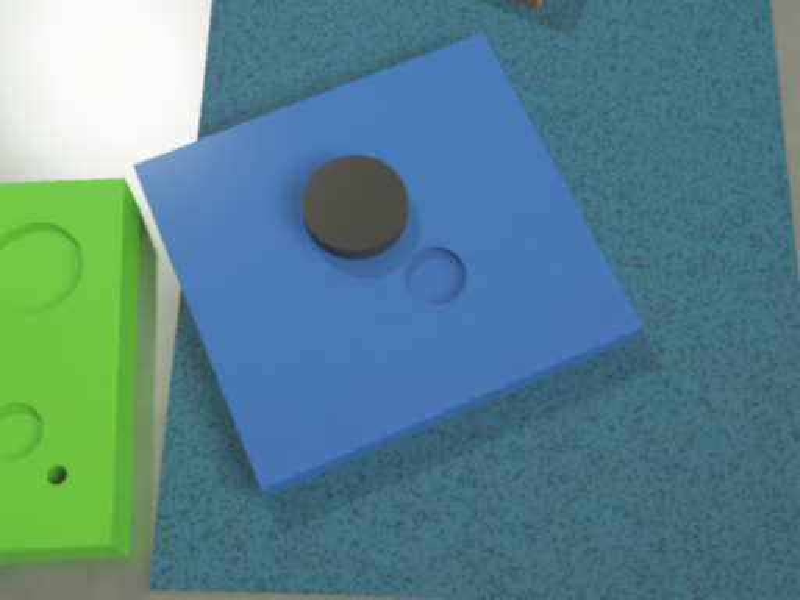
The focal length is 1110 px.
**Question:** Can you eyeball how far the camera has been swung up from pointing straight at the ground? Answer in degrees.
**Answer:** 21

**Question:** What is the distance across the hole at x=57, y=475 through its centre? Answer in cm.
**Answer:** 0.8

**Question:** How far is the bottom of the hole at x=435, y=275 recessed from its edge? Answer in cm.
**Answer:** 0.4

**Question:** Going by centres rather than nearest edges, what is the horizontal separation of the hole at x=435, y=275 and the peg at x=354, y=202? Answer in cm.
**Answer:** 4.5

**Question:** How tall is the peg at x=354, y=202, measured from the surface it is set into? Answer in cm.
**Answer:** 1.0

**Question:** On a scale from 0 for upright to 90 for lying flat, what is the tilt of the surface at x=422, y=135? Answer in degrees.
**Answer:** 90

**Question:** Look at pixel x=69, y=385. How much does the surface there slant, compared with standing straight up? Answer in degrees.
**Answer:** 90

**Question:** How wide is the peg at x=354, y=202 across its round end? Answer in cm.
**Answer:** 4.5

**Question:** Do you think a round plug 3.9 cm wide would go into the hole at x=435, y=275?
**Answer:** No.

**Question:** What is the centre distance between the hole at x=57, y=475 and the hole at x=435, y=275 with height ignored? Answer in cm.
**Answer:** 17.0

